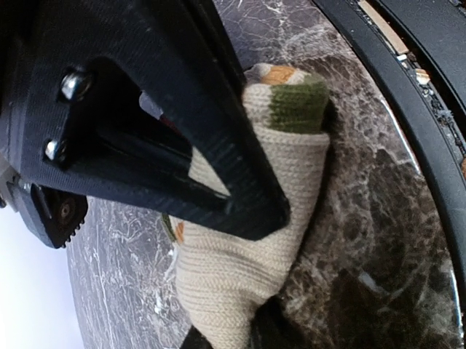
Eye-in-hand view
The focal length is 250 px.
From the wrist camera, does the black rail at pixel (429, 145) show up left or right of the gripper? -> right
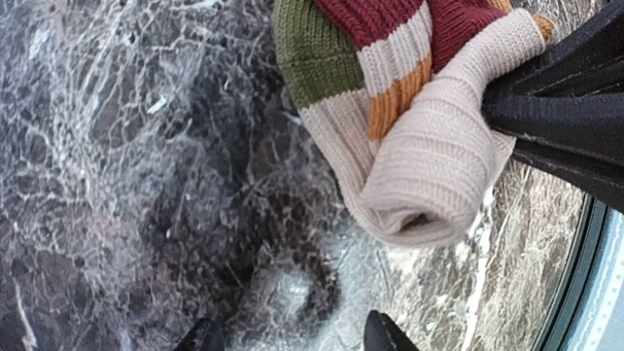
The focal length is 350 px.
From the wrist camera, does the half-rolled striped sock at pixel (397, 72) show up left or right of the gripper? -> right
